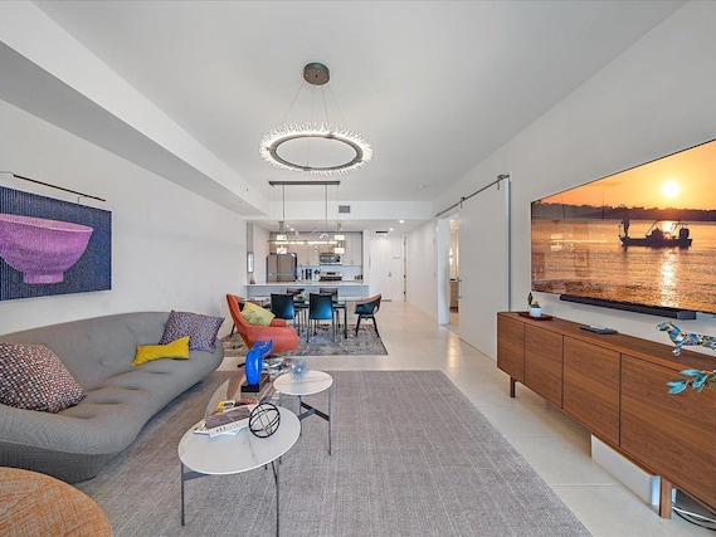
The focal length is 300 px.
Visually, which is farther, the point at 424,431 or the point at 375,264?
the point at 375,264

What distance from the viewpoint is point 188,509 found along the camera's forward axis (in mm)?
1746

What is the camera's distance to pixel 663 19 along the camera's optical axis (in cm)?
212

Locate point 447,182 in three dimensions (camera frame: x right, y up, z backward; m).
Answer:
(1.80, 1.74, -6.15)

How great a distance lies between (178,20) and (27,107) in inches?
61.5

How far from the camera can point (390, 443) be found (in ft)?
7.91

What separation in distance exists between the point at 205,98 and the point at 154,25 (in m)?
0.88

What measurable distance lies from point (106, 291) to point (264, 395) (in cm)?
234

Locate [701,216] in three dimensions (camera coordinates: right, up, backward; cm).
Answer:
(202, 30, -183)

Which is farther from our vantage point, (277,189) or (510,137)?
(277,189)

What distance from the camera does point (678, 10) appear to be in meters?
2.03

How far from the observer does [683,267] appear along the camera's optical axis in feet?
6.31

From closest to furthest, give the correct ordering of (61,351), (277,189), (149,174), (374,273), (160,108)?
(61,351), (160,108), (149,174), (277,189), (374,273)

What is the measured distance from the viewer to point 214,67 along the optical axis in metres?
2.51

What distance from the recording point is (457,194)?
19.5 feet

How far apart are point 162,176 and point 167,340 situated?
2.35m

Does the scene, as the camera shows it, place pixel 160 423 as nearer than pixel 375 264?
Yes

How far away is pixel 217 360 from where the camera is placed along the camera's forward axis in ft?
11.8

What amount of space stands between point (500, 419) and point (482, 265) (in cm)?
250

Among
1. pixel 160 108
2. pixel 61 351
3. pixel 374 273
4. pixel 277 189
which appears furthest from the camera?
pixel 374 273

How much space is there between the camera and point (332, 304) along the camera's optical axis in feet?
19.1

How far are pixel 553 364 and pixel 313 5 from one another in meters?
3.22

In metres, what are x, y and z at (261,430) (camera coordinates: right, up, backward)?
(-0.56, -0.93, -1.70)
